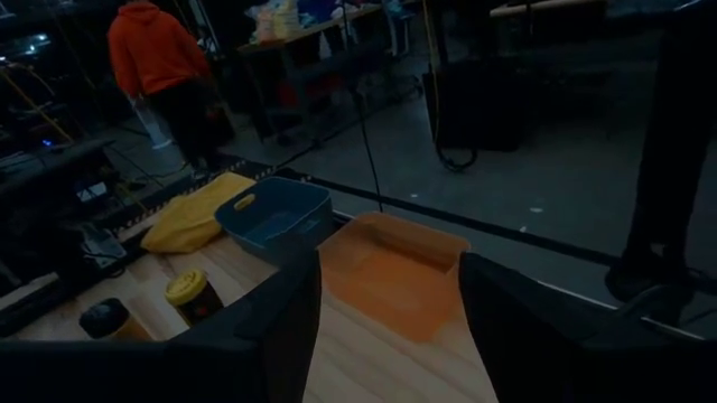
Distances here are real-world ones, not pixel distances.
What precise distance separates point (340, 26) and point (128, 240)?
3.06m

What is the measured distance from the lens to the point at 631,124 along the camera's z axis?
2.52 meters

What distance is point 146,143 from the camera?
4818 mm

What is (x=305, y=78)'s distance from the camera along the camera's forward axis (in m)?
3.13

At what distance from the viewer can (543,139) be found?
267.3 cm

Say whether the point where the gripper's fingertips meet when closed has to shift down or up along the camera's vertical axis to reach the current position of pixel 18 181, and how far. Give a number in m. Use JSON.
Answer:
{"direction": "up", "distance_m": 0.079}

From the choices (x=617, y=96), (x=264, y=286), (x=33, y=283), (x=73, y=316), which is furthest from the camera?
(x=617, y=96)

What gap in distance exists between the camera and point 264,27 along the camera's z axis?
2947 mm

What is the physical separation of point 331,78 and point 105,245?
289.4 cm

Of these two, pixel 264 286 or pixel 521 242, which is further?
pixel 521 242

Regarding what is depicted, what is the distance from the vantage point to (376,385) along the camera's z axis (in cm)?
38.4

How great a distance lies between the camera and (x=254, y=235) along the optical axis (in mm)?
696

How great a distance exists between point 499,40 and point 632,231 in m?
2.00

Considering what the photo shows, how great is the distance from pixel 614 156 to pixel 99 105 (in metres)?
5.62

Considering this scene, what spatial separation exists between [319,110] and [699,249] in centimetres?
299.0

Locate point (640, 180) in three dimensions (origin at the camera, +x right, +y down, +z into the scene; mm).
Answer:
(944, -82, 1226)

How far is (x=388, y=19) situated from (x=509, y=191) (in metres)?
2.21

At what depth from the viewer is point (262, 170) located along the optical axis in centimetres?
334.6

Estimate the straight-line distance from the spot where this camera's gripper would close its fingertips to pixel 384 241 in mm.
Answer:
448

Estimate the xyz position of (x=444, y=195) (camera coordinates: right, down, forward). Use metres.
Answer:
(0.539, -0.063, 2.390)

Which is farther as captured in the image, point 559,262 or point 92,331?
point 559,262

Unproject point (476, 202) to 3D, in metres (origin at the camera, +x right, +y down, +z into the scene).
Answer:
(0.703, -0.017, 2.235)

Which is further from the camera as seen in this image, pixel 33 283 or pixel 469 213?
pixel 469 213

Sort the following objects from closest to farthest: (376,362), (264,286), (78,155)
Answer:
(264,286), (376,362), (78,155)

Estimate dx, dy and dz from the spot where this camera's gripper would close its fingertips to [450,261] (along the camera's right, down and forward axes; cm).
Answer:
(10.5, 5.5, 36.4)

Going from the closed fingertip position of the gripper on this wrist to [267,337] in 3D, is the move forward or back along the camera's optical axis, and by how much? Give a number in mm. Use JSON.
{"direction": "back", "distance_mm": 47}

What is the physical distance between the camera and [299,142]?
12.005 ft
